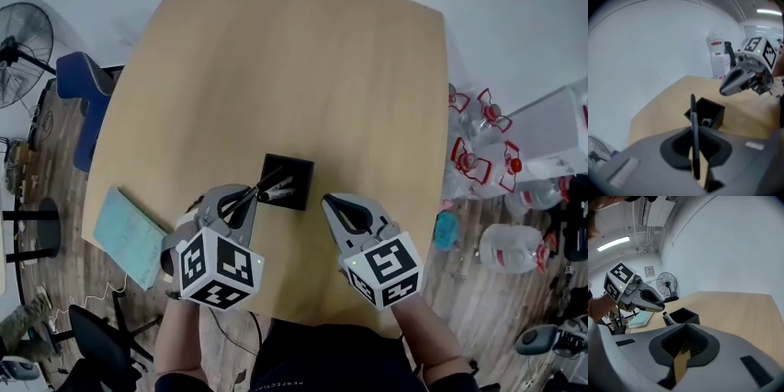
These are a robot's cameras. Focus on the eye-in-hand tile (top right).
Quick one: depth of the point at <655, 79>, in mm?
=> 650 mm from the camera.
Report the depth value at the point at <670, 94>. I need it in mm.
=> 582 mm, roughly.
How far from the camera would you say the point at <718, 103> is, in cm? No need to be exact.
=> 28 cm or so.
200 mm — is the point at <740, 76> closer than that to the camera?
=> yes
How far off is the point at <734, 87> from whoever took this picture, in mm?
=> Roughly 116 mm from the viewpoint.
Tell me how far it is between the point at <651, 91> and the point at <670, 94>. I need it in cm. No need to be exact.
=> I get 29 cm.
